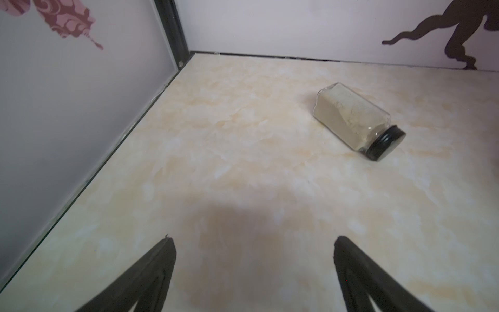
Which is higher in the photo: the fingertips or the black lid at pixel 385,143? The black lid at pixel 385,143.
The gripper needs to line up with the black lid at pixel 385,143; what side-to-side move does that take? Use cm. 15 cm right.
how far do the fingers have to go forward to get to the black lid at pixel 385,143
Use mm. 110 mm.
